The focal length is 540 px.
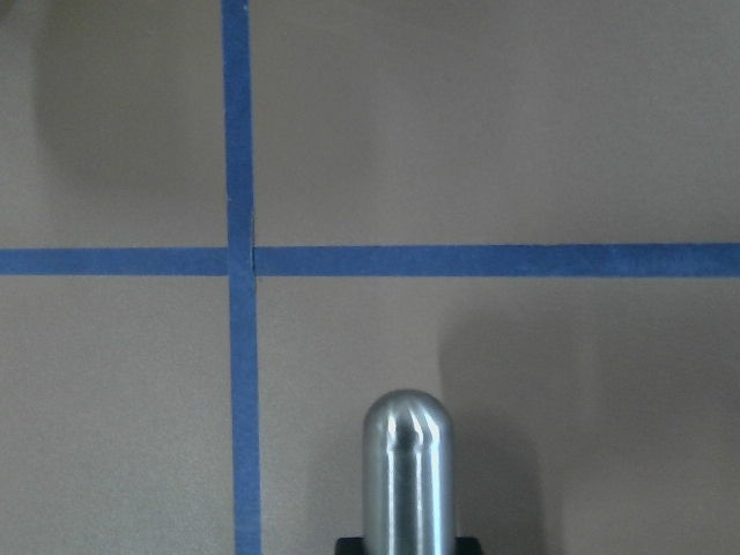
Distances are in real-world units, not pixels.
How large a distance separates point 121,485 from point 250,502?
0.05 metres

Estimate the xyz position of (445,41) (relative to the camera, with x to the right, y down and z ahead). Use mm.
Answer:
(23, -73, 164)

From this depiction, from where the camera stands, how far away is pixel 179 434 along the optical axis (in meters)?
0.19

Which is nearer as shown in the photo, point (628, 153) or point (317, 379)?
point (628, 153)

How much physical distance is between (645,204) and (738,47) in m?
0.05

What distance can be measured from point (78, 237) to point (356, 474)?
0.426 feet

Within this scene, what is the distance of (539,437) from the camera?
0.17 m

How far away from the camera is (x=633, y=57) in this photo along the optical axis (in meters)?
0.15

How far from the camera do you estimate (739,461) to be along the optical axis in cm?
15.4

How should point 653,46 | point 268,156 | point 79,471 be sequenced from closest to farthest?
1. point 653,46
2. point 268,156
3. point 79,471

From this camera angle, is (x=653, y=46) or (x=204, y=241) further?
(x=204, y=241)

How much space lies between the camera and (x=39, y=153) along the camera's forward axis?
19.6 cm

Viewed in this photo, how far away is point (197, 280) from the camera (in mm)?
186

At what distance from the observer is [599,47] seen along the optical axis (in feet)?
0.51

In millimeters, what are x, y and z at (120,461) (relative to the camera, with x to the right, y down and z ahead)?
(-91, 66, 196)

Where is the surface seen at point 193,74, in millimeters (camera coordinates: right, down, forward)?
(-60, -70, 182)

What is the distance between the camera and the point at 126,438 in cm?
19.5

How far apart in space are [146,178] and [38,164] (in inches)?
1.75

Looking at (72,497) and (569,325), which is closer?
(569,325)

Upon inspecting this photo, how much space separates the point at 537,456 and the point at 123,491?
0.482ft

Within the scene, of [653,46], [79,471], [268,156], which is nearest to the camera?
[653,46]

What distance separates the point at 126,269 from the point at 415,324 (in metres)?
0.10

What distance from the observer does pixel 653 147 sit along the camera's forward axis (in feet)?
0.51
